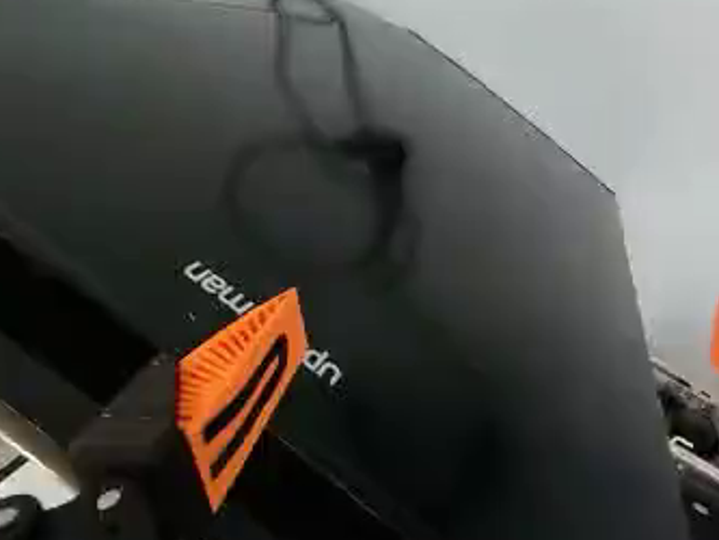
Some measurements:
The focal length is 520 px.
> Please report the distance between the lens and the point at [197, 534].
14.4 cm.
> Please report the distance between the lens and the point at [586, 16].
74.1 cm.
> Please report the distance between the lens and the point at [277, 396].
18.1 cm.
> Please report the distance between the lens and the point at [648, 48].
72.1 cm.
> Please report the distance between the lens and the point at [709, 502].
61.3 cm.
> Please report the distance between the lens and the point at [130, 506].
12.5 cm.
